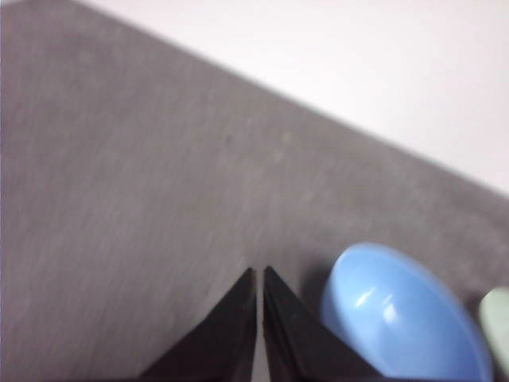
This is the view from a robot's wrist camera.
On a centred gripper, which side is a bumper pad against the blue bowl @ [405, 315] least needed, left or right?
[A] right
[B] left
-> B
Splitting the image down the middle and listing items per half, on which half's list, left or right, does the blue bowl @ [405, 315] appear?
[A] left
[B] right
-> B
